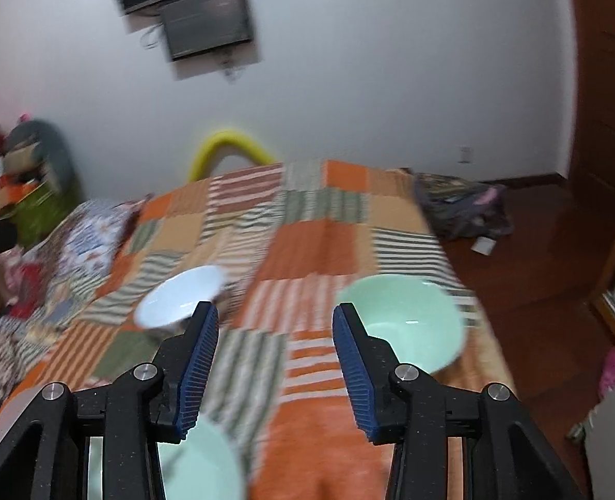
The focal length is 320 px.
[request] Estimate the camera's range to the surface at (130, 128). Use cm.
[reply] 136 cm.
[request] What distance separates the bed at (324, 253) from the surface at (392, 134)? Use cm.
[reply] 121 cm.
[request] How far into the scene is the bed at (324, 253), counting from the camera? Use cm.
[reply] 53 cm.
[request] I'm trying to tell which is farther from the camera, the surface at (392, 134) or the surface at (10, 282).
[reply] The surface at (392, 134).
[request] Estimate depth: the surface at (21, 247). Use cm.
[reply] 114 cm.
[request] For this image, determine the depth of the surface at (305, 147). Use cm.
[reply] 152 cm.
